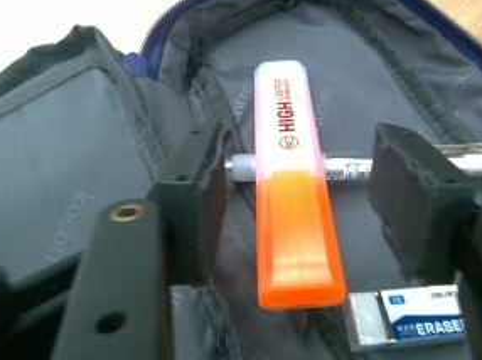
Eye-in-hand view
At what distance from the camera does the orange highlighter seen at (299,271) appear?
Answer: 0.100 m, roughly.
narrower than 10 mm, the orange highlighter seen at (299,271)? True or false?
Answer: False.
